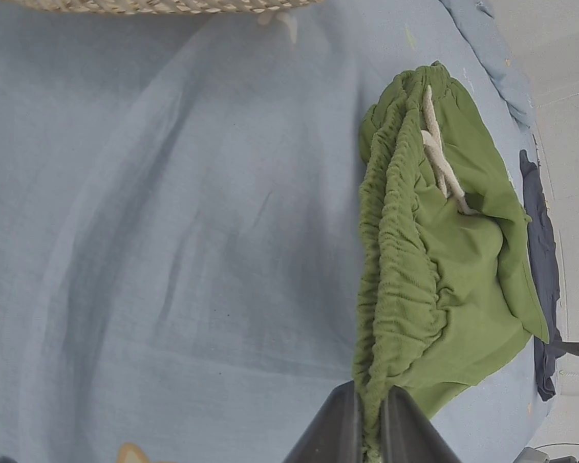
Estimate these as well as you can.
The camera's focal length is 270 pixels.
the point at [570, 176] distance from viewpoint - 26 inches
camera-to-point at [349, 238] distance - 6 inches
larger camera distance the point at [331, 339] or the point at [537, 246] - the point at [537, 246]
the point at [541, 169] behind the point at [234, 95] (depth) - 25 inches
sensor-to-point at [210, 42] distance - 5 inches
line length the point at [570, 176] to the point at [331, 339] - 48 inches
